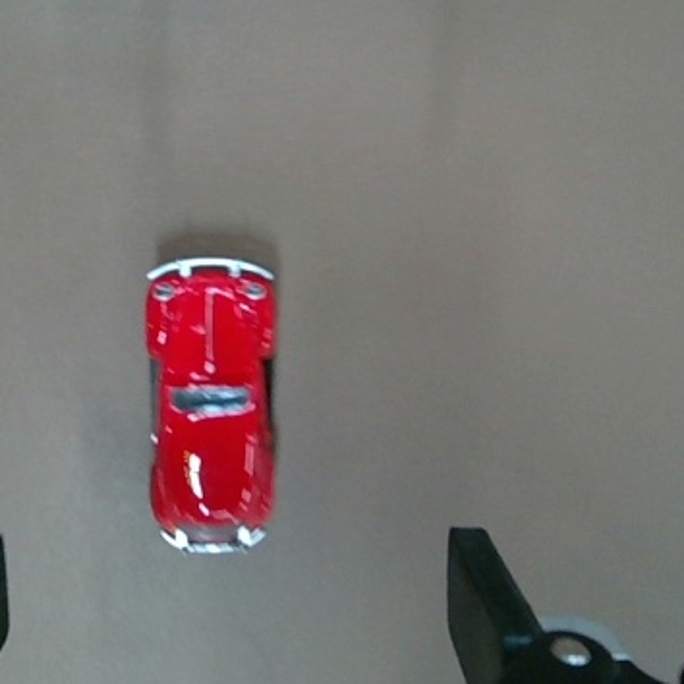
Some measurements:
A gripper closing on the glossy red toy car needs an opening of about 40 mm.
